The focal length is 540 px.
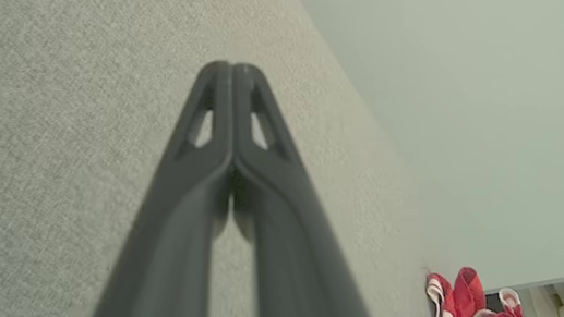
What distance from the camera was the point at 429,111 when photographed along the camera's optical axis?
1.11 metres

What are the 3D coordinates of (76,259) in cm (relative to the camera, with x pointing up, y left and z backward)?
(-3.9, 7.9, -20.9)

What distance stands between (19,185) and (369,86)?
0.94 meters

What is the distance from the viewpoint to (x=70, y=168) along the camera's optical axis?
21.0 cm

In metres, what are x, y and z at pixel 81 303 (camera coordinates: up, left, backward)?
(-0.056, 0.077, -0.210)

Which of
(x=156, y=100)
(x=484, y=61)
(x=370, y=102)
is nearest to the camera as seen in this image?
(x=156, y=100)

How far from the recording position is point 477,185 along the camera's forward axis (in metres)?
1.25

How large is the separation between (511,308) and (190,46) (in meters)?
0.45

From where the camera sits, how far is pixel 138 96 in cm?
25.1

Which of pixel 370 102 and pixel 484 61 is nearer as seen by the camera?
pixel 484 61

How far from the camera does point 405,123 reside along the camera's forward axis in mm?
1142

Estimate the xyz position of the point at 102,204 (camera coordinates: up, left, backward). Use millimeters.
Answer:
(-19, 75, -222)

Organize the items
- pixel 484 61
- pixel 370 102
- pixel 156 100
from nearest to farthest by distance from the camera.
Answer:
pixel 156 100 < pixel 484 61 < pixel 370 102

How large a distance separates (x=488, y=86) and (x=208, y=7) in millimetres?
846

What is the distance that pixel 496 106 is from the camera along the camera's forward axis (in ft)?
3.56

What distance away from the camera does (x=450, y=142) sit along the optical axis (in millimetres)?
1166

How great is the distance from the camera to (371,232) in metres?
0.48

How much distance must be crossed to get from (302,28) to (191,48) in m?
0.21

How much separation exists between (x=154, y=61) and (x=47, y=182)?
0.302 feet

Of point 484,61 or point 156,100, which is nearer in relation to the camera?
point 156,100

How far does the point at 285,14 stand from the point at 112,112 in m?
0.26

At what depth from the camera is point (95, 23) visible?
234mm
